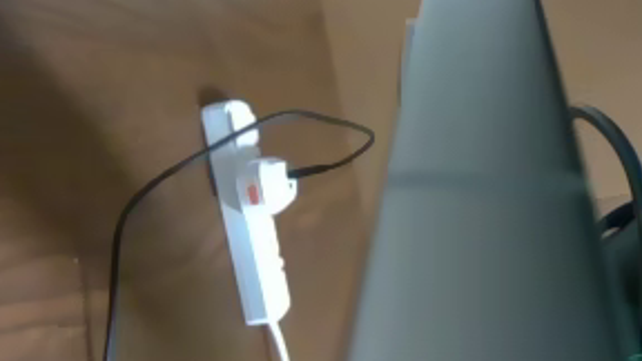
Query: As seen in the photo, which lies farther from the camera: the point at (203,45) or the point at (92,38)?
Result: point at (203,45)
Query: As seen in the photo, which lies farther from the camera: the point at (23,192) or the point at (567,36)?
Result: point at (567,36)
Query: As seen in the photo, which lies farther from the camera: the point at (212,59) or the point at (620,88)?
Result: point at (620,88)
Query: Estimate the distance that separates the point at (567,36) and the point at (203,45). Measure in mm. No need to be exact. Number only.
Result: 516
